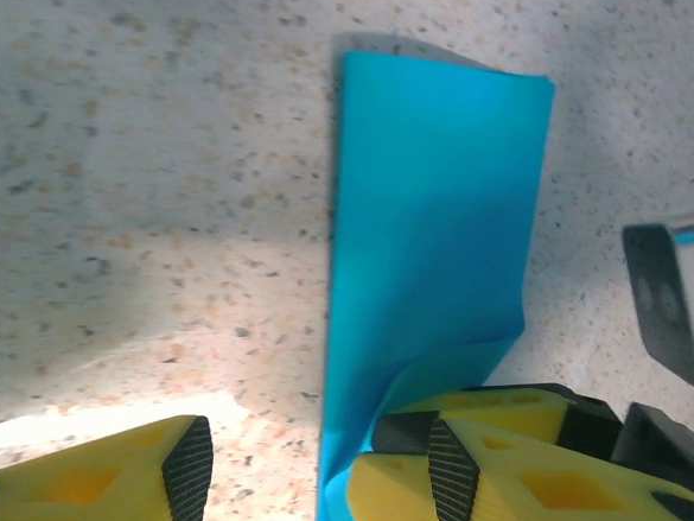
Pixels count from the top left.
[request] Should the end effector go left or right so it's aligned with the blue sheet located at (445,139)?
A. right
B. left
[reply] A
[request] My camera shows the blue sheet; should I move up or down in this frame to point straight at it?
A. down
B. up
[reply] B
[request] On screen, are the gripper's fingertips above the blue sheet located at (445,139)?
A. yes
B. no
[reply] B
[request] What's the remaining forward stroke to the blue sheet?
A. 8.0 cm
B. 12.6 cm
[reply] A
